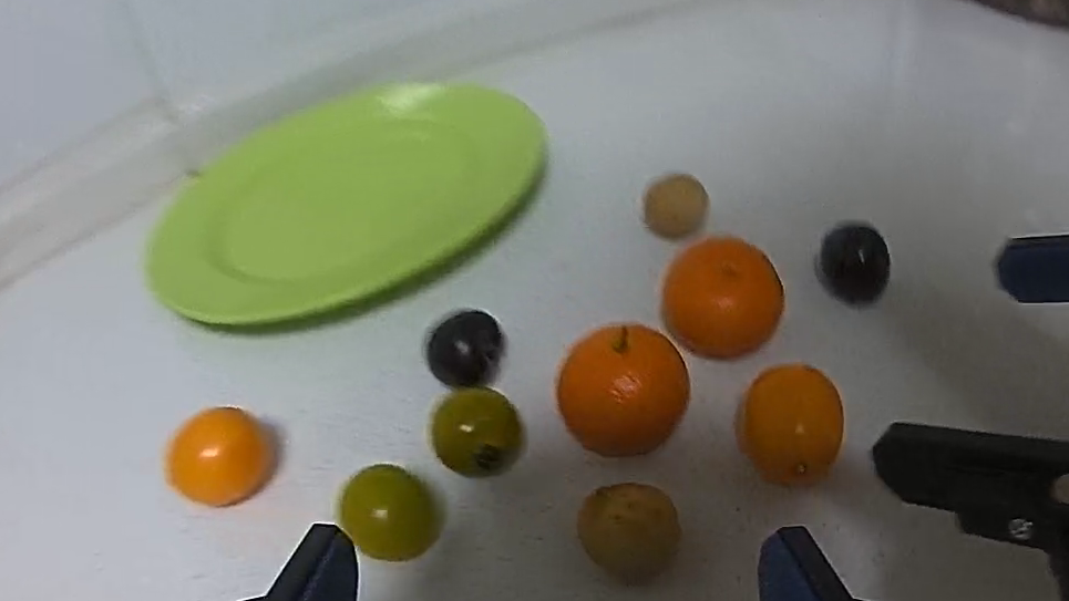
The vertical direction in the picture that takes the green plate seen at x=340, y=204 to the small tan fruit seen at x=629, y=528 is down.
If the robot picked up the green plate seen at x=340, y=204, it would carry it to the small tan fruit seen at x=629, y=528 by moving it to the right in the frame.
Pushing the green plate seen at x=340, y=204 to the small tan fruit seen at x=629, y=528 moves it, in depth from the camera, closer
